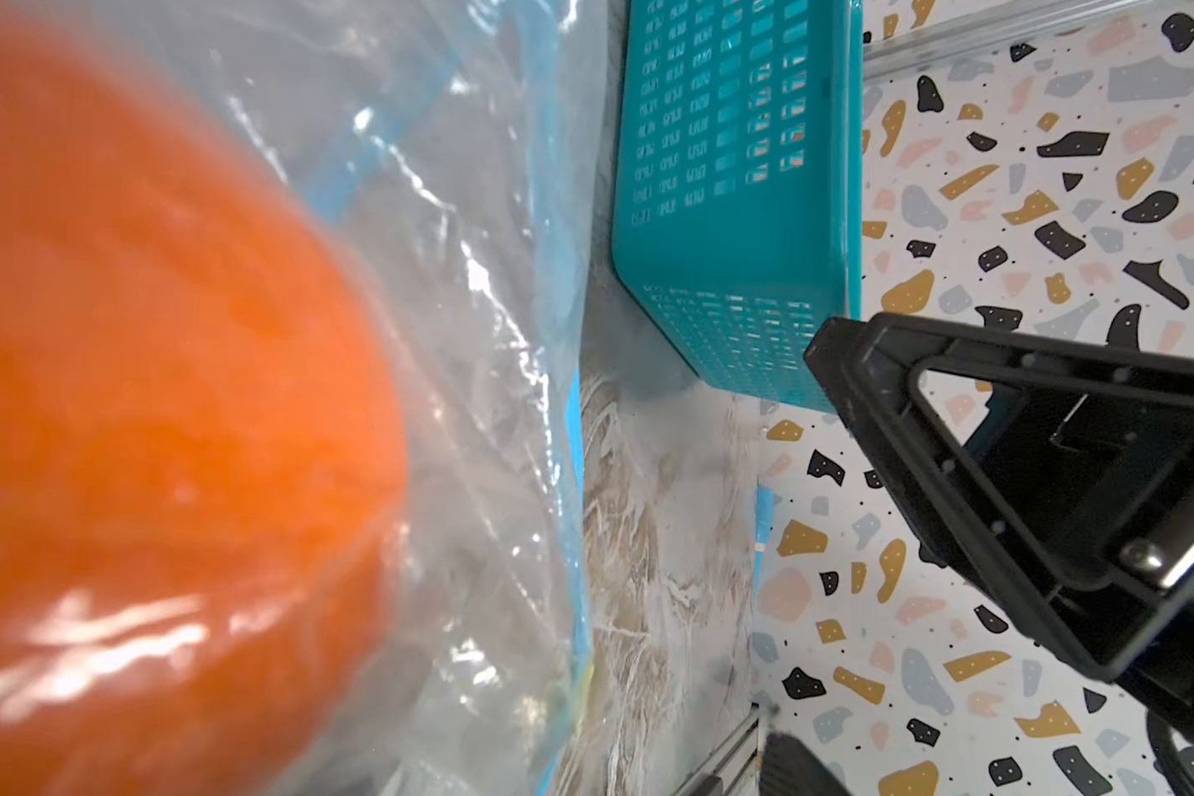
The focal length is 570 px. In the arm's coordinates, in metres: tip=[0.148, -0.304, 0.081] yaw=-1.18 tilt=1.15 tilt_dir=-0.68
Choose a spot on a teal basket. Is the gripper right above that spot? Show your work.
Teal basket: at (738, 136)
Going straight down, the gripper lands at: (295, 687)
Error right in the picture ≈ 0.152 m
Error up in the picture ≈ 0.165 m
Picture right, in the arm's axes = (cos(yaw), sin(yaw)) = (cos(-1.18), sin(-1.18)) = (0.381, -0.925)
Picture up, in the arm's axes = (-sin(yaw), cos(yaw)) = (0.925, 0.381)
Move = error right * picture right + error up * picture up = 0.152 * (0.381, -0.925) + 0.165 * (0.925, 0.381) = (0.211, -0.078) m
New position = tip + move = (0.148, -0.304) + (0.211, -0.078) = (0.359, -0.382) m
Length of the move = sqrt(0.211^2 + (-0.078)^2) = 0.225 m
Lined up (within 0.02 m)? 0.225 >= 0.02, so no
